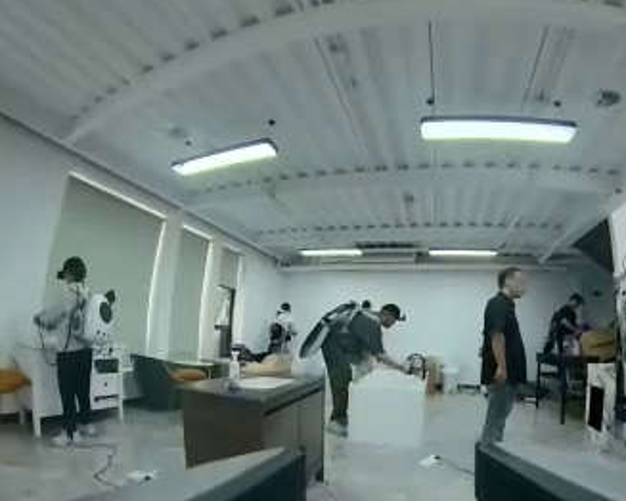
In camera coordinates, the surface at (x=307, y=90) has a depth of 219.1 cm.
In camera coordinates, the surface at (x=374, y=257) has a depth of 462.2 cm.
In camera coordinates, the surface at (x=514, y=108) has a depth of 185.0 cm.
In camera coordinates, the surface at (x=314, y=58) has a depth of 188.4 cm.
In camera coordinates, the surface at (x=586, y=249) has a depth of 306.9 cm.
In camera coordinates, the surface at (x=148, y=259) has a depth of 381.2 cm.
